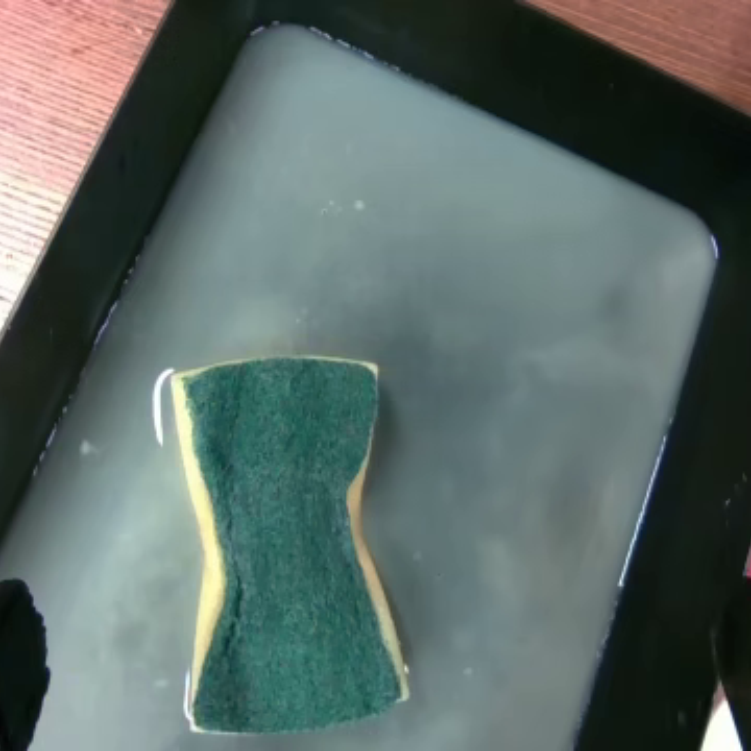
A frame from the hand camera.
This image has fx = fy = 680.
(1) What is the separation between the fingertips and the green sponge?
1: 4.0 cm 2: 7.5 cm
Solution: 2
